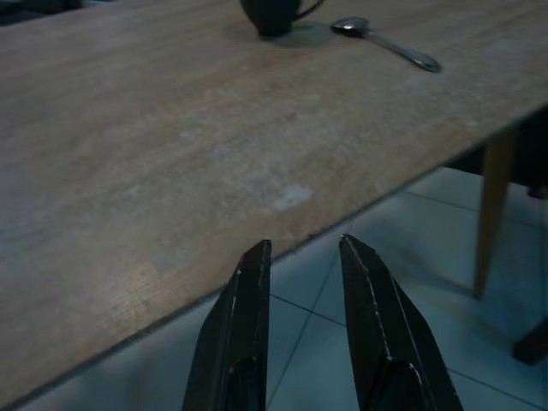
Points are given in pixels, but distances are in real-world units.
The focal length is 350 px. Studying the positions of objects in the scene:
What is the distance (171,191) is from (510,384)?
90.4 cm

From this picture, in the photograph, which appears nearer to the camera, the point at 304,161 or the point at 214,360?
the point at 214,360

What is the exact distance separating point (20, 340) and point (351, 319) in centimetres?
17.2

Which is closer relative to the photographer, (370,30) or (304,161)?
(304,161)

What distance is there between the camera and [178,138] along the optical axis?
30.6 cm

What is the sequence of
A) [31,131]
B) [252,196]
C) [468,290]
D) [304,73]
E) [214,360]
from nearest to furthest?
[214,360]
[252,196]
[31,131]
[304,73]
[468,290]

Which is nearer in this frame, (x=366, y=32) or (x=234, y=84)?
(x=234, y=84)

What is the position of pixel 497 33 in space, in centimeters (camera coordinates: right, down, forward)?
(27.9, -20.9, 43.5)

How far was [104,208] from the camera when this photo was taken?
0.791 feet

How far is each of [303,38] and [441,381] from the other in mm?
475

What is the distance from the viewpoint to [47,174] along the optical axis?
273 millimetres

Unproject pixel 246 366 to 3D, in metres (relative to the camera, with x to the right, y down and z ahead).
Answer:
(-0.006, 0.031, 0.065)

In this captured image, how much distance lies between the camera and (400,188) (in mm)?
242

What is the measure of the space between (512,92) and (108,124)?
1.270ft

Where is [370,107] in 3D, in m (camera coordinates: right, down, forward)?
(0.088, -0.087, 0.325)

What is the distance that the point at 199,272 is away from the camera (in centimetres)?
19.7

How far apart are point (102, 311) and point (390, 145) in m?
0.231

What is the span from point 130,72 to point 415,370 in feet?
1.486

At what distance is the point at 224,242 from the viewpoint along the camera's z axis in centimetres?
21.3

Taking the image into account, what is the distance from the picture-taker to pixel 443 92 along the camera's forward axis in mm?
338

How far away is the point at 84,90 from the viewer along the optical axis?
1.288ft

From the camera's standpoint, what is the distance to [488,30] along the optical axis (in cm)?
44.7

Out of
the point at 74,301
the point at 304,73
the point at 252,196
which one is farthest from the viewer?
the point at 304,73
